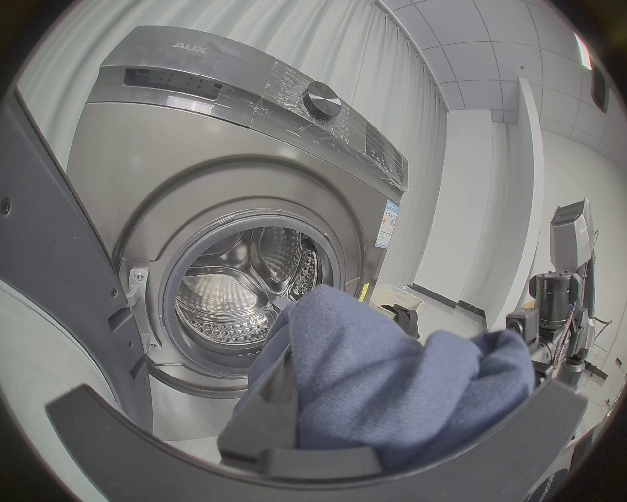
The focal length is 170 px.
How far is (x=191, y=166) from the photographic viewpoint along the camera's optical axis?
0.491 ft

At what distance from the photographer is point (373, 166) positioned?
29.0cm

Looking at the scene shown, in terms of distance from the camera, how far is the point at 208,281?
472mm

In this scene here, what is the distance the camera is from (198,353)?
0.221 m

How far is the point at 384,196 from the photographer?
34.5cm

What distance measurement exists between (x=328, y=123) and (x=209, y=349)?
45.2cm

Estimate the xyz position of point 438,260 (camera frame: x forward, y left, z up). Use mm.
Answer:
(1985, -1695, -135)

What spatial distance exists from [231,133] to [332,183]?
0.164 meters

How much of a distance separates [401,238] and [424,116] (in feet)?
4.561

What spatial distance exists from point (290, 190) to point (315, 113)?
0.115 m

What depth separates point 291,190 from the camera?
23.5 cm

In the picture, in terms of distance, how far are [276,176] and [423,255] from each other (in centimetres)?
253.5

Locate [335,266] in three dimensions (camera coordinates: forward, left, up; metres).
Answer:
(0.327, -0.043, -0.031)

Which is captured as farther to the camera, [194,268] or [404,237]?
[404,237]

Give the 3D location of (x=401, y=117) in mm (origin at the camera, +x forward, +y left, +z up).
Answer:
(1120, -756, 1144)

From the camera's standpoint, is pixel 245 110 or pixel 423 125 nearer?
pixel 245 110

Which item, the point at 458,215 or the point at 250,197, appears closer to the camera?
the point at 250,197

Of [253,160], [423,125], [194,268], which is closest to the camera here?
[253,160]

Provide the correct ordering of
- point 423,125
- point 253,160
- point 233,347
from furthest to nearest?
1. point 423,125
2. point 233,347
3. point 253,160

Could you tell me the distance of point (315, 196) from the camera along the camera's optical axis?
25.9cm

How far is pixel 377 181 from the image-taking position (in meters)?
0.317

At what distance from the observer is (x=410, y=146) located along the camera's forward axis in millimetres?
1301

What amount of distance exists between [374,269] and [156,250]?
0.426 metres
